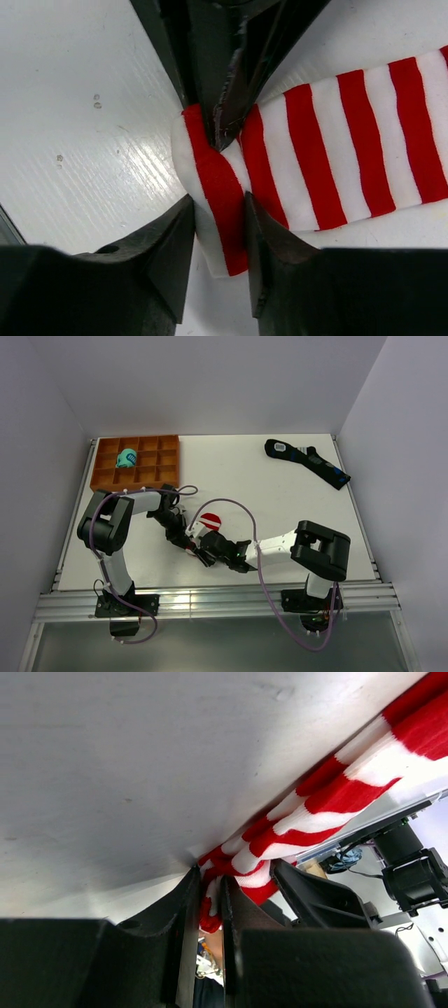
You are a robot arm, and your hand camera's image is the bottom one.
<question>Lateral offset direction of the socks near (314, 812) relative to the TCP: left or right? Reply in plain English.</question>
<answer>Right, judging by the image.</answer>
